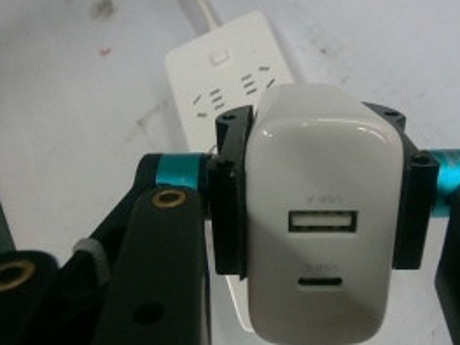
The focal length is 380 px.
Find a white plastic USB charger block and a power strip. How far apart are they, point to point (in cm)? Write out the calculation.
White plastic USB charger block: pixel (324, 153), depth: about 7.9 cm
Power strip: pixel (223, 67), depth: about 28.1 cm
Offset across the image: about 8.2 cm
Depth offset = 28.1 - 7.9 = 20.2 cm
Total distance = sqrt(offset across the image^2 + depth offset^2) = sqrt(8.2^2 + 20.2^2) = 21.8 cm
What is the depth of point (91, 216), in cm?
30.0
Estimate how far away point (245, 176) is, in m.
0.084
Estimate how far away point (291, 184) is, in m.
0.081
